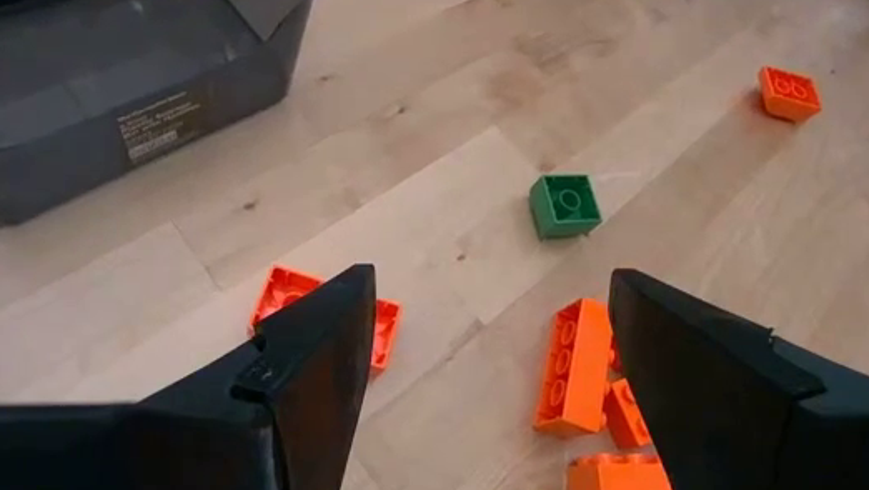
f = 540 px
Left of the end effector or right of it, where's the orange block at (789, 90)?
Right
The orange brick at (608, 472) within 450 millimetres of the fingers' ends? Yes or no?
Yes
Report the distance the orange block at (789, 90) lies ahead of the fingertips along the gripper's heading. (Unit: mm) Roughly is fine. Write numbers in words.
Three hundred thirty-nine millimetres
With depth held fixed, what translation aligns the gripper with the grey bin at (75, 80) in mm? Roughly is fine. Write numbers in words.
Left two hundred thirteen millimetres, up nineteen millimetres
